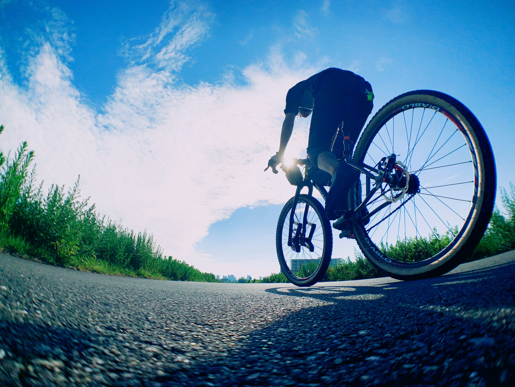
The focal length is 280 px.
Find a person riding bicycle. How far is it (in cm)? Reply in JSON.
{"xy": [329, 126], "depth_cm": 174.2}
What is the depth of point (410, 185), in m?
1.25
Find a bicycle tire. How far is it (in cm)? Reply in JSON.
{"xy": [477, 201], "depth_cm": 103.2}
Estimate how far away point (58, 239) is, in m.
2.11
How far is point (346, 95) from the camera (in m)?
1.70
